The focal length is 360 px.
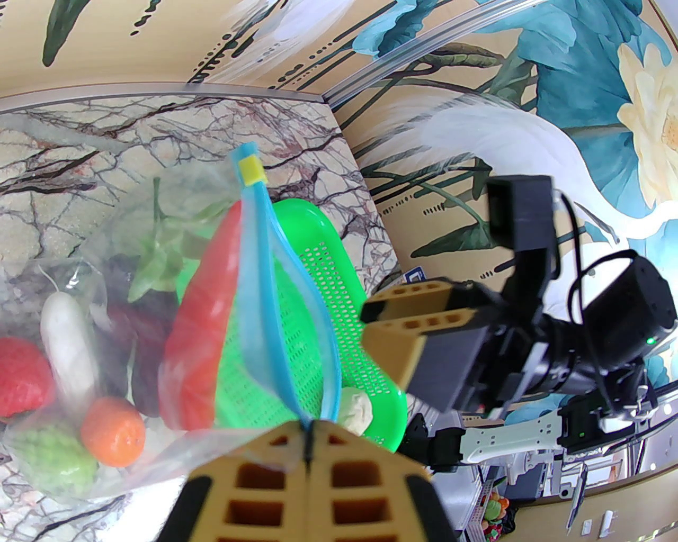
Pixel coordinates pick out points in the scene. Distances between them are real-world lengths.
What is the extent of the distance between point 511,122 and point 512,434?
1.978ft

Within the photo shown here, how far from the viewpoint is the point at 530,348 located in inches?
6.23

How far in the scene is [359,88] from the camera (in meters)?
0.768

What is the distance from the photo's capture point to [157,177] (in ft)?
1.305

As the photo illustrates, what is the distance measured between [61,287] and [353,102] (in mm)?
753

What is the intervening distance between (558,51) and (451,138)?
0.351m

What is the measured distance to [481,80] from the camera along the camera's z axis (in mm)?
612

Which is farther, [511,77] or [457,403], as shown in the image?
[511,77]

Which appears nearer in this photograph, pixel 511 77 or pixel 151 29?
pixel 151 29

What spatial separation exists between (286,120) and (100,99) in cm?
36.4

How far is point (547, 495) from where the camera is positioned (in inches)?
90.28

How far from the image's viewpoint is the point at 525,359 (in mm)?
160

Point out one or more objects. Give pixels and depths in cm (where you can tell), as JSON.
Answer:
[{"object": "white radish", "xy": [65, 344], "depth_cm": 21.5}, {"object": "eggplant", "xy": [142, 328]}, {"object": "light blue zipper", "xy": [254, 296]}]

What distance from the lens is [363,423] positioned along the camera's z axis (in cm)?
45.4

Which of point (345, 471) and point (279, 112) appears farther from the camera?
point (279, 112)

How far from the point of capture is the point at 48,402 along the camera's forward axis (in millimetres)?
196

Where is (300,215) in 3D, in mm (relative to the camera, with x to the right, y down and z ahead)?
(-10, -56, 440)

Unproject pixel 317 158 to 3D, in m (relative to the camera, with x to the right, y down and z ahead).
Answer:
(0.018, -0.199, 0.674)
